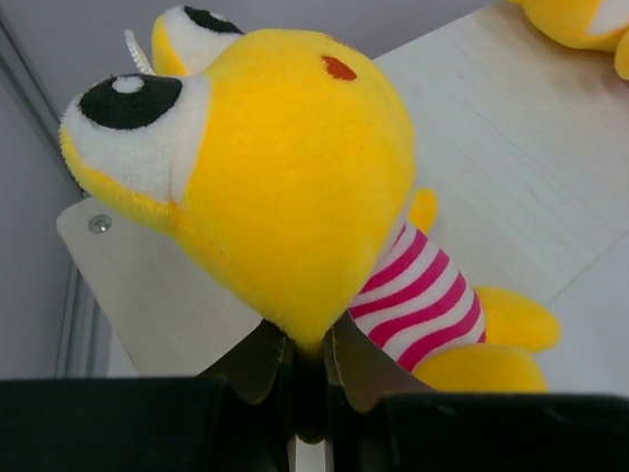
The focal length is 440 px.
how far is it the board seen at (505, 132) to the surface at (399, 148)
Approx. 22.3 centimetres.
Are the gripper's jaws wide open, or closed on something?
closed on something
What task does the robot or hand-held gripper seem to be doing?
picking up a plush toy
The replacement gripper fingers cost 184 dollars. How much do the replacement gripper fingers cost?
184 dollars
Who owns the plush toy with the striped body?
The photo can't tell us who owns the plush toy.
